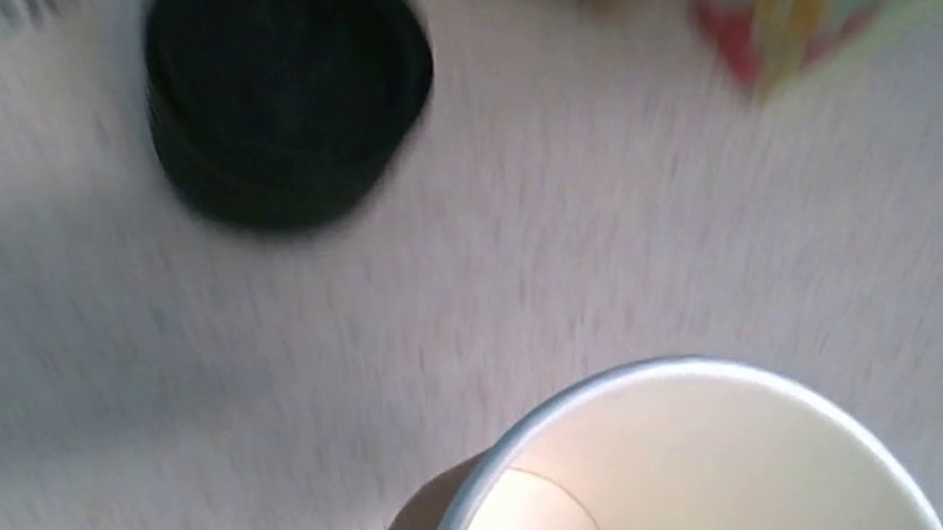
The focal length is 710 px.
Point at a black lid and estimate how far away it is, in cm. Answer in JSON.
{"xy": [290, 62], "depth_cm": 24.3}
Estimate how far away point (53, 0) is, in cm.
24.8
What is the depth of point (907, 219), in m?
0.40
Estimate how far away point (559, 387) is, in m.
0.30
